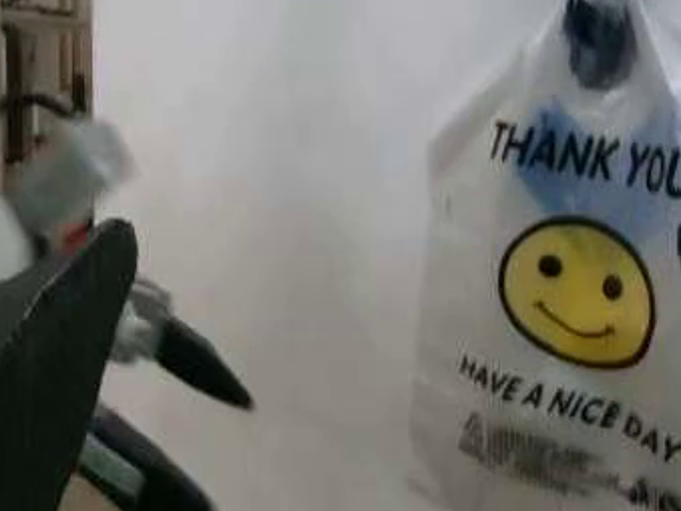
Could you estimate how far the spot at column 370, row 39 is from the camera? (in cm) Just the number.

62.9

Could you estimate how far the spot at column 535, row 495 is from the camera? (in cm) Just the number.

54.2

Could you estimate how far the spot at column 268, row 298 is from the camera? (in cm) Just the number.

75.8

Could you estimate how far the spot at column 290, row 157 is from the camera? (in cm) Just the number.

71.5

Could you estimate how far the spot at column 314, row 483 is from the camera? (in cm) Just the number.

72.9

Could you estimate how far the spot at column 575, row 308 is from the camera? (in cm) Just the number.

50.4

